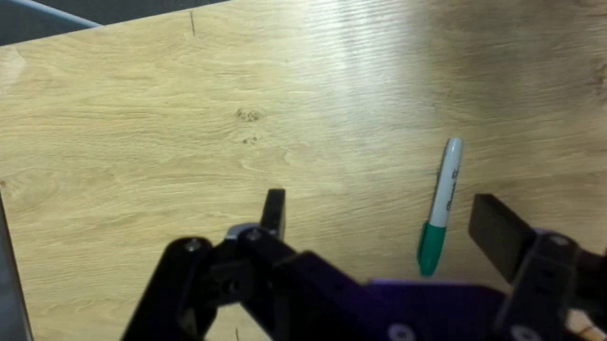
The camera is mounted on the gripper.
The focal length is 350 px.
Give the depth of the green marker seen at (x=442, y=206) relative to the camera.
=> about 33.1 cm
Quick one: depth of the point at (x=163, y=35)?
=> about 36.6 cm
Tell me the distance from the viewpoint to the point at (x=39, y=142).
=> about 40.0 cm
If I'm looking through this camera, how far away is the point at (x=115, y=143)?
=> about 38.7 cm
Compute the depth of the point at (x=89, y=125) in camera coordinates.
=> about 38.9 cm
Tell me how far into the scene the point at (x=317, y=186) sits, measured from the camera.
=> about 36.0 cm
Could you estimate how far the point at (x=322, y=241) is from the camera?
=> about 36.6 cm
